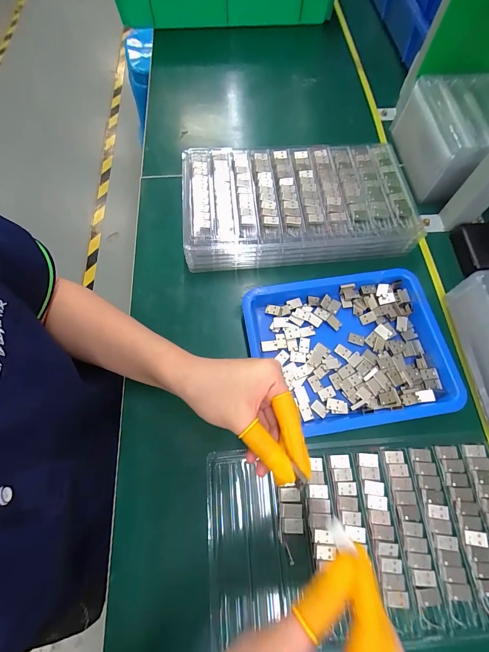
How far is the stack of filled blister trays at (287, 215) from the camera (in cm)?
41.1
